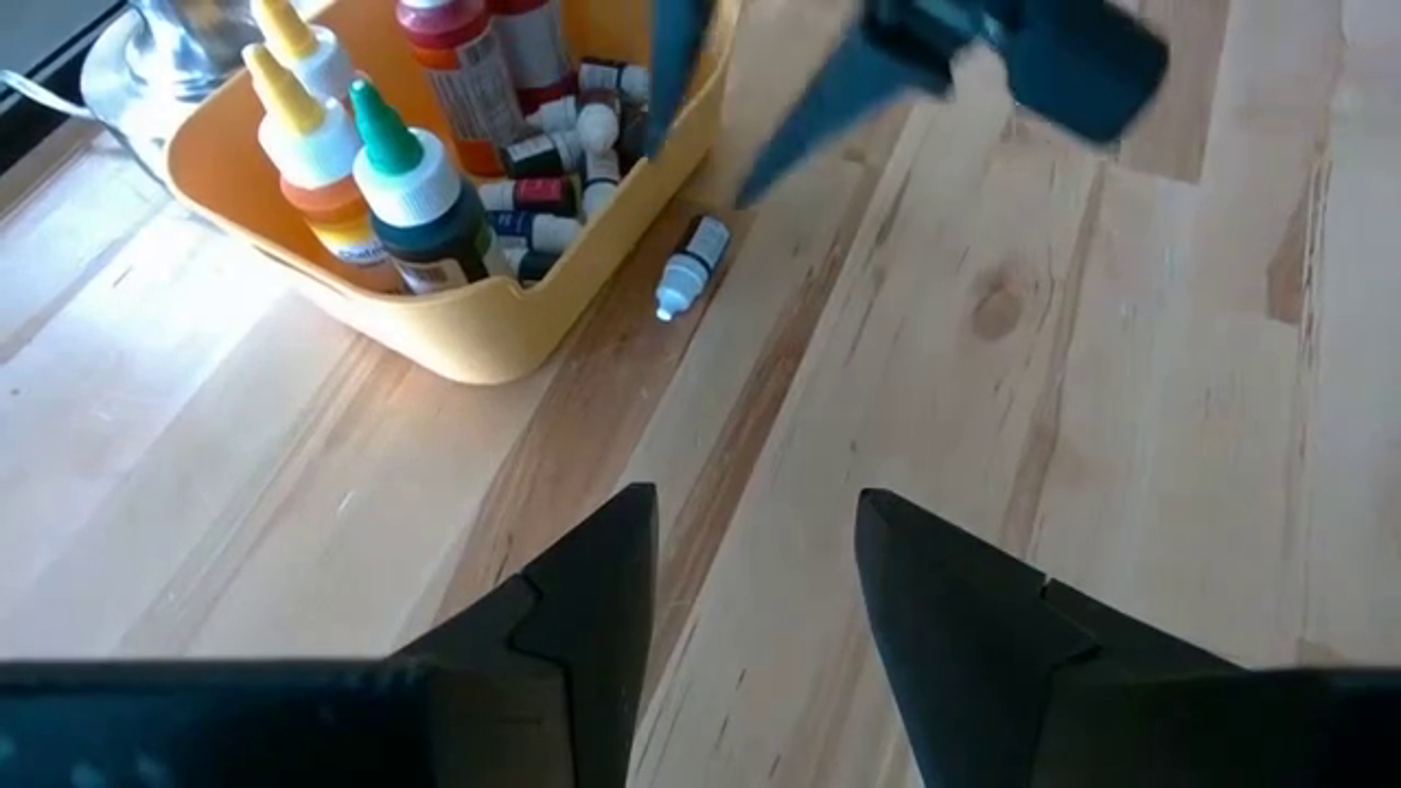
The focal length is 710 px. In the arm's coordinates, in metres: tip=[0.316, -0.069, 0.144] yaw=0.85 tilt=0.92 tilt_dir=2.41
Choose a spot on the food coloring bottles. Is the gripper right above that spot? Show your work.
Food coloring bottles: pixel (417, 163)
Spot straight below the gripper: (733, 696)
Offset right in the picture ≈ -0.096 m
Offset up in the picture ≈ 0.129 m
Picture right, in the arm's axes = (cos(yaw), sin(yaw)) = (cos(0.85), sin(0.85)) = (0.660, 0.751)
Picture up, in the arm's axes = (-sin(yaw), cos(yaw)) = (-0.751, 0.660)
Move = offset right × picture right + offset up × picture up = -0.096 × (0.660, 0.751) + 0.129 × (-0.751, 0.660) = (-0.160, 0.013) m
Goal = tip + move = (0.316, -0.069) + (-0.160, 0.013) = (0.156, -0.056) m
Length of the move = √((-0.160)² + 0.013²) = 0.161 m
Lined up (within 0.02 m)? 0.161 ≥ 0.02, so no
